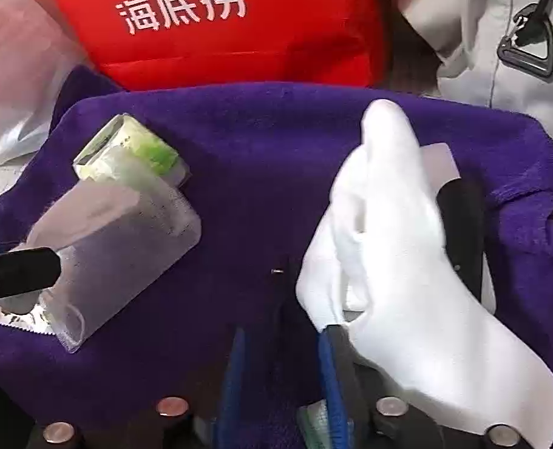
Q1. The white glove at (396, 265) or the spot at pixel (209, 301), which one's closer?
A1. the white glove at (396, 265)

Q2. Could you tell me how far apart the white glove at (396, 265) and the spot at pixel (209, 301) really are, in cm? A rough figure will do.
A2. about 11 centimeters

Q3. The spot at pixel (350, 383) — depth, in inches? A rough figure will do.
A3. about 3 inches

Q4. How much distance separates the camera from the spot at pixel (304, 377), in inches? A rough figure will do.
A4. about 6 inches

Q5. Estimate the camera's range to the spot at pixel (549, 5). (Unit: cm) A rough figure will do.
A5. about 13 centimeters

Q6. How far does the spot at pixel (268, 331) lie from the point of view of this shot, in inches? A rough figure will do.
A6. about 6 inches

